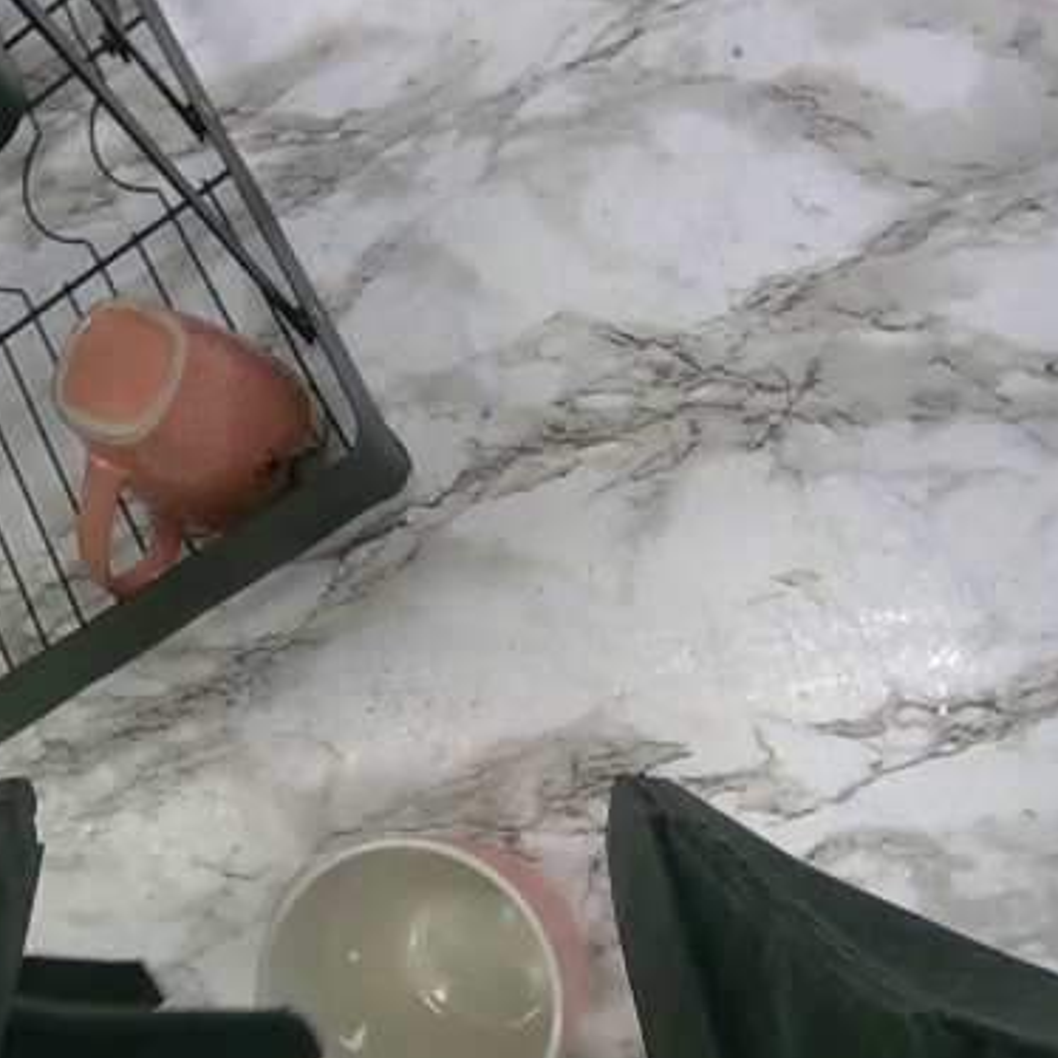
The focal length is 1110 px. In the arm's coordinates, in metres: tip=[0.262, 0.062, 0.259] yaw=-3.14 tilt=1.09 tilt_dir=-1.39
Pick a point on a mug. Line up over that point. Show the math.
Mug: at (182, 411)
Spot straight below the gripper: (595, 844)
Gap right in the picture ≈ -0.098 m
Gap up in the picture ≈ 0.125 m
Picture right, in the arm's axes = (cos(yaw), sin(yaw)) = (cos(-3.14), sin(-3.14)) = (-1.000, -0.002)
Picture up, in the arm's axes = (-sin(yaw), cos(yaw)) = (0.002, -1.000)
Move = gap right * picture right + gap up * picture up = -0.098 * (-1.000, -0.002) + 0.125 * (0.002, -1.000) = (0.098, -0.125) m
New position = tip + move = (0.262, 0.062) + (0.098, -0.125) = (0.360, -0.063) m
Length of the move = sqrt(0.098^2 + (-0.125)^2) = 0.159 m
Lined up before the move (within 0.02 m)? 0.159 >= 0.02, so no
